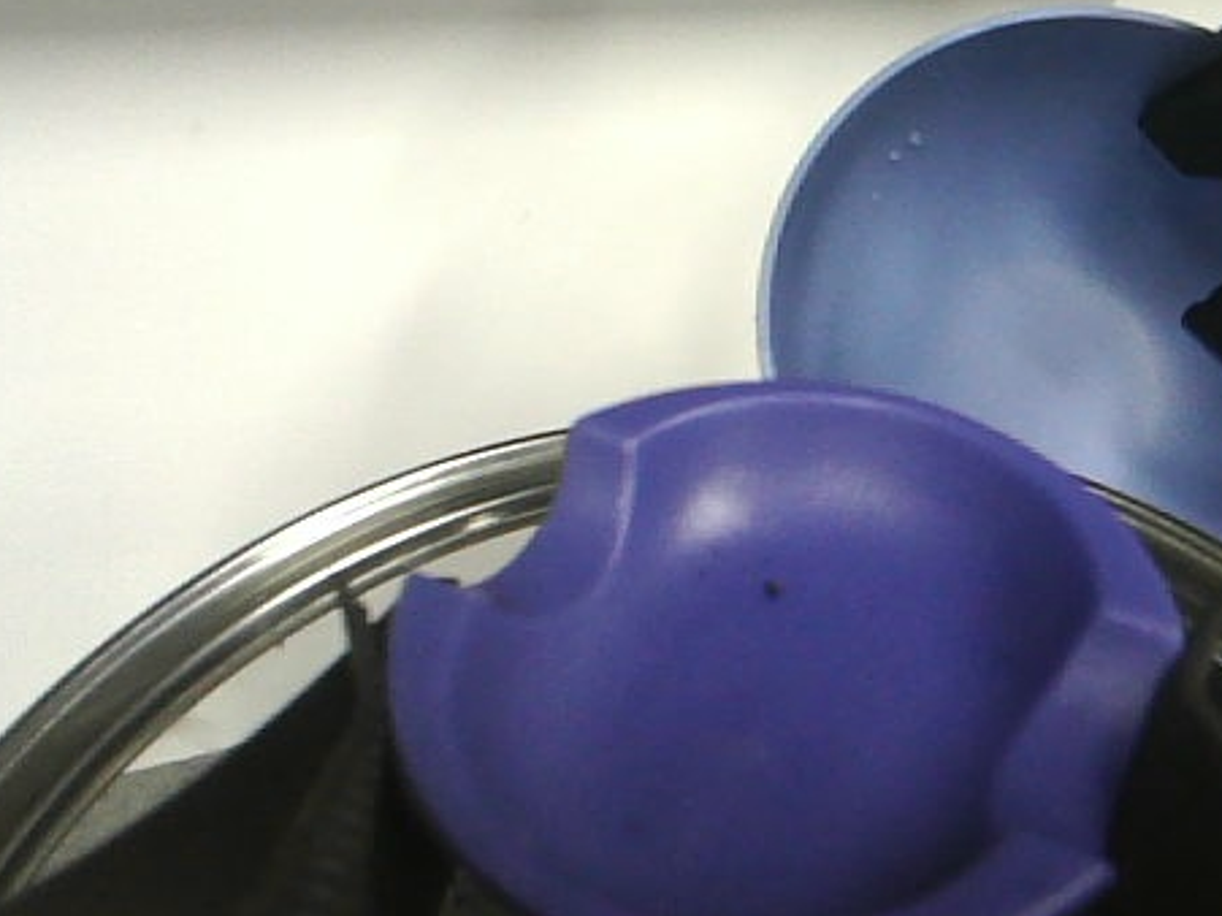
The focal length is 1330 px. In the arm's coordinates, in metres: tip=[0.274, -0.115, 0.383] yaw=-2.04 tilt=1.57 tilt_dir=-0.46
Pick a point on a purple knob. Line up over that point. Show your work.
Purple knob: at (760, 749)
Where the gripper would land: (782, 680)
Gap right in the image ≈ -0.002 m
Gap up in the image ≈ -0.012 m
Image right, in the arm's axes = (cos(yaw), sin(yaw)) = (cos(-2.04), sin(-2.04)) = (-0.452, -0.892)
Image up, in the arm's axes = (-sin(yaw), cos(yaw)) = (0.892, -0.452)
Move = gap right × image right + gap up × image up = -0.002 × (-0.452, -0.892) + (-0.012) × (0.892, -0.452) = (-0.010, 0.007) m
Goal = tip + move = (0.274, -0.115) + (-0.010, 0.007) = (0.264, -0.108) m
Distance to move = √((-0.010)² + 0.007²) = 0.012 m
Lined up to begin with (within 0.02 m)? 0.012 < 0.02, so yes
